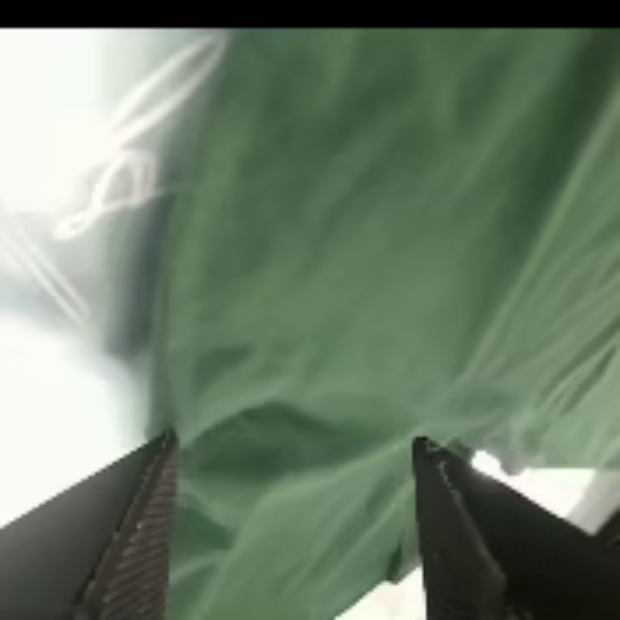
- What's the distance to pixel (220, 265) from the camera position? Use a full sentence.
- Along the camera's viewing axis, pixel (220, 265) is 19 centimetres out.
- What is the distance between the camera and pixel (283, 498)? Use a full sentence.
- The distance from the camera to pixel (283, 498) is 28 centimetres.
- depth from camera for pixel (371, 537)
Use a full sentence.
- Measured from the camera, pixel (371, 537) is 37 centimetres away.
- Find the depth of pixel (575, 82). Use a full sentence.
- The z-distance from the camera to pixel (575, 82) is 25 centimetres.
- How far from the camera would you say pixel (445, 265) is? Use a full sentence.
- The depth of pixel (445, 265) is 26 centimetres.
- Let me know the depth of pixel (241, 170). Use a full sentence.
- The estimated depth of pixel (241, 170) from the camera is 18 centimetres.
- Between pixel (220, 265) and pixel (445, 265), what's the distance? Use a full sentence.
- Between pixel (220, 265) and pixel (445, 265), the distance is 9 centimetres.
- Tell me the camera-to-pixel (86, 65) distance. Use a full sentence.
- The depth of pixel (86, 65) is 14 centimetres.
